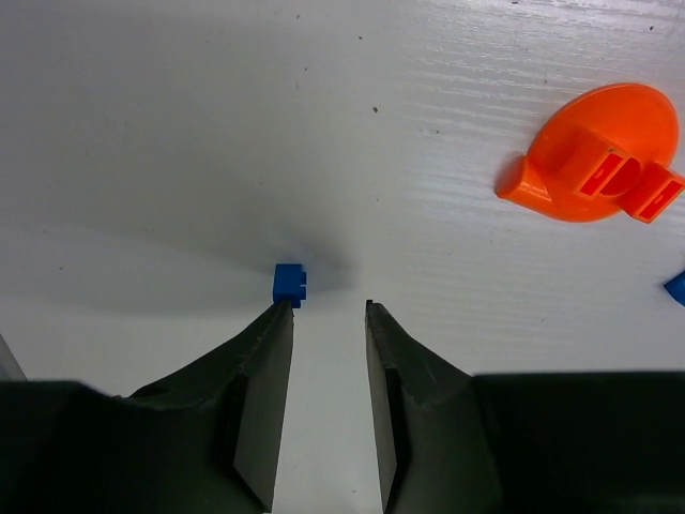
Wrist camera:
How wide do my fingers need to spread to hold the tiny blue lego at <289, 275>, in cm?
~1.1 cm

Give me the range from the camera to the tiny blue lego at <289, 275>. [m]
~0.154 m

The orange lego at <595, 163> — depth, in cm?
~11.5 cm

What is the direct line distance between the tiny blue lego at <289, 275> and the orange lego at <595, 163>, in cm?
~10.3 cm

